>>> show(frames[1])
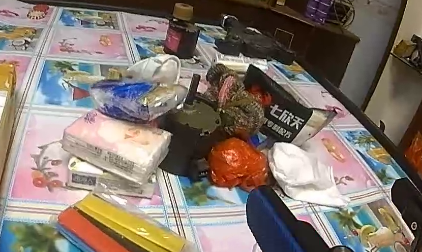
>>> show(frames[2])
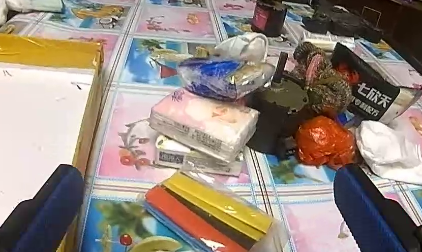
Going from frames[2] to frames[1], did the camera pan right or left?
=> Right.
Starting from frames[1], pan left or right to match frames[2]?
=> Left.
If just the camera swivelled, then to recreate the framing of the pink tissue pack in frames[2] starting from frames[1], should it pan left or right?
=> Left.
